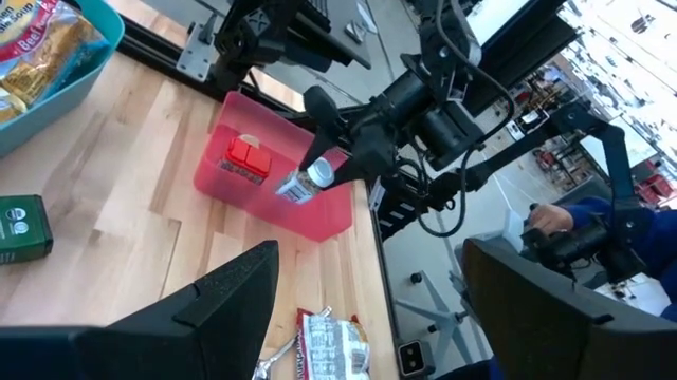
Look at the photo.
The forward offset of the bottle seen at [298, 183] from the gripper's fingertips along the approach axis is 36.5 centimeters.
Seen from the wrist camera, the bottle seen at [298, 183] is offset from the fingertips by 7.2 centimeters to the left.
